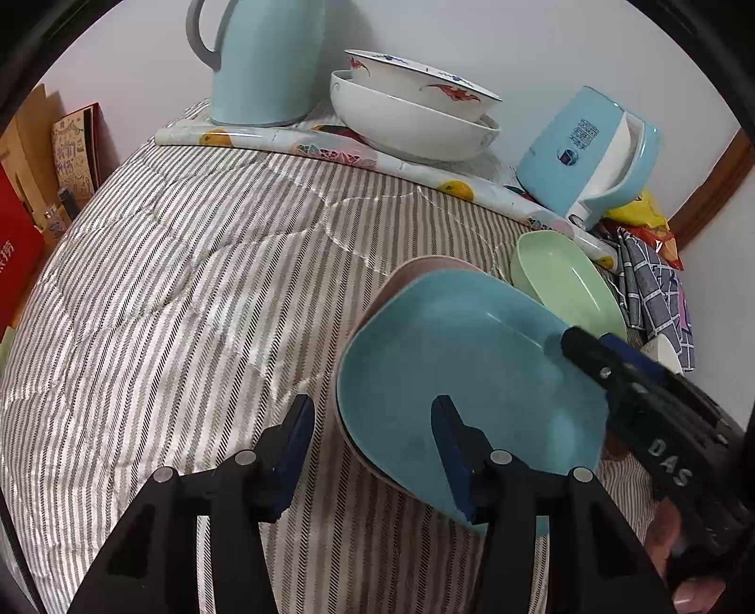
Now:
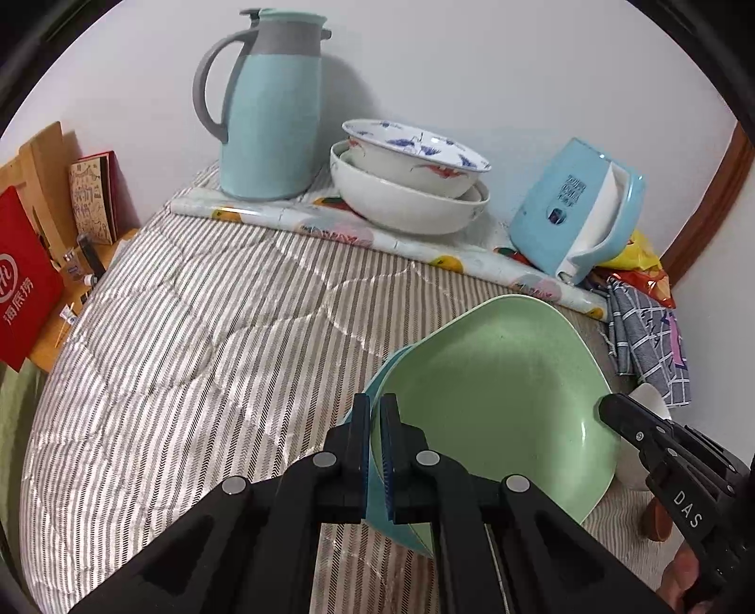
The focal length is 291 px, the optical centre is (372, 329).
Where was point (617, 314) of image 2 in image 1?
[628, 265]
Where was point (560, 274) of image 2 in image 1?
[571, 217]
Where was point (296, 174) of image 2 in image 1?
[293, 100]
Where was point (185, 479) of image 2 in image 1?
[152, 425]
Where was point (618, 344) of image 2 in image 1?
[629, 295]
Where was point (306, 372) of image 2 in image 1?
[301, 290]
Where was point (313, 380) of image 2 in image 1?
[308, 299]
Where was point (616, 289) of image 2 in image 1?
[628, 239]
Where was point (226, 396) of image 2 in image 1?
[204, 321]
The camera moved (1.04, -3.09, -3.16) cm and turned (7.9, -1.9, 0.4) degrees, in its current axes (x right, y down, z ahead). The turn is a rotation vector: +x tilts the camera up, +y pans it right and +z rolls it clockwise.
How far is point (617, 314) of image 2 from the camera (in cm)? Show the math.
In image 1: (628, 265)
Lens distortion: too large to triangulate
Estimated depth ≈ 30.0 cm
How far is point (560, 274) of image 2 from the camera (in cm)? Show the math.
In image 1: (571, 217)
Lens distortion: too large to triangulate
Estimated depth ≈ 33.2 cm
